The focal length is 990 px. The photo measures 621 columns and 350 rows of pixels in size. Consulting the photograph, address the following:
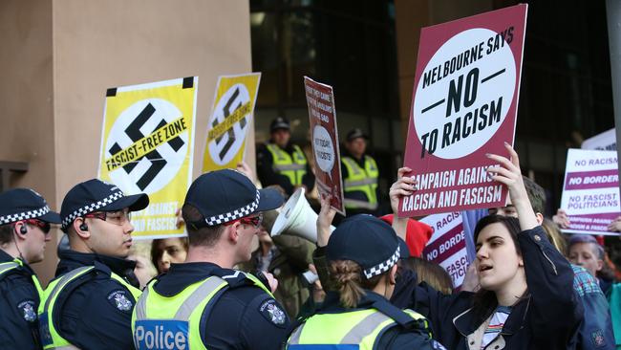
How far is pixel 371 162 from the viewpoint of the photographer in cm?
1470

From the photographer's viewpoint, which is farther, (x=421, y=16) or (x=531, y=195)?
(x=421, y=16)

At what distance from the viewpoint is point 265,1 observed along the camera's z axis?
19.5m

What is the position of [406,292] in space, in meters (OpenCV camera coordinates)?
(0.49, 0.59, 5.02)

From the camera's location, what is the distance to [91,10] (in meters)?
8.84

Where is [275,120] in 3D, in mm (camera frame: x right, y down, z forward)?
(-507, -786, 14422)

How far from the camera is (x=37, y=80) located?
861 centimetres

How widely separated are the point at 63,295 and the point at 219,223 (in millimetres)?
976

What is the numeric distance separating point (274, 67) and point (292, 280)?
491 inches

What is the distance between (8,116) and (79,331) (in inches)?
184

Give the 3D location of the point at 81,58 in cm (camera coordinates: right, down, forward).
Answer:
(-201, -102, 870)

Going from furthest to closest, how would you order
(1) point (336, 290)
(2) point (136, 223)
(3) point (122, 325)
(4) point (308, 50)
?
(4) point (308, 50) → (2) point (136, 223) → (3) point (122, 325) → (1) point (336, 290)

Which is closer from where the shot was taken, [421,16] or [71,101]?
[71,101]

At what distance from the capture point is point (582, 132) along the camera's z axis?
2550 cm

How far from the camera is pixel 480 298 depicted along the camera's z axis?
470cm

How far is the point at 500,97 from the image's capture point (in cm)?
464

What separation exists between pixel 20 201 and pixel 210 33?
175 inches

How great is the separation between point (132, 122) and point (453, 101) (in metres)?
2.78

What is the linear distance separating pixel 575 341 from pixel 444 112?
1.29m

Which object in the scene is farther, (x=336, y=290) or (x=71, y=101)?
(x=71, y=101)

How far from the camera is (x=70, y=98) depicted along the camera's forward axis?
28.1ft

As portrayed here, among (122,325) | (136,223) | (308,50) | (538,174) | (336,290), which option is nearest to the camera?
(336,290)

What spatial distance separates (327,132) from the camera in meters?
5.45
